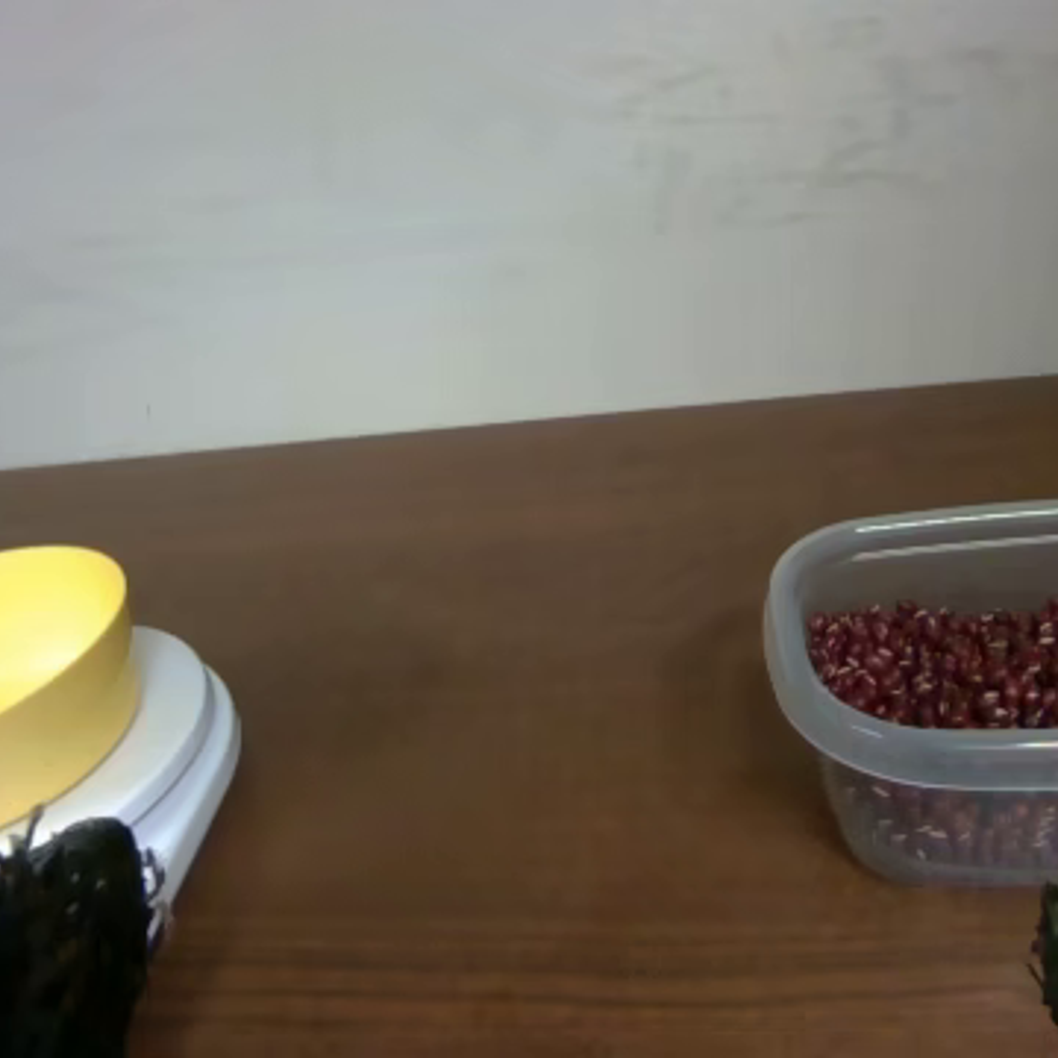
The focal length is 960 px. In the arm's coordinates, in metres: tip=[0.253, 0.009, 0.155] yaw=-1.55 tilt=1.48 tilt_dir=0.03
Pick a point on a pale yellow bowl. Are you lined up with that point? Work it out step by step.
Pale yellow bowl: at (13, 642)
Spot straight below the gripper: below the picture
Gap right in the picture: about -0.245 m
Gap up in the picture: about 0.227 m
Picture right, in the arm's axes = (cos(yaw), sin(yaw)) = (cos(-1.55), sin(-1.55)) = (0.021, -1.000)
Picture up, in the arm's axes = (-sin(yaw), cos(yaw)) = (1.000, 0.021)
Move = gap right * picture right + gap up * picture up = -0.245 * (0.021, -1.000) + 0.227 * (1.000, 0.021) = (0.222, 0.250) m
Target = tip + move = (0.253, 0.009) + (0.222, 0.250) = (0.475, 0.259) m
Length of the move = sqrt(0.222^2 + 0.250^2) = 0.334 m
Lined up (within 0.02 m)? 0.334 >= 0.02, so no
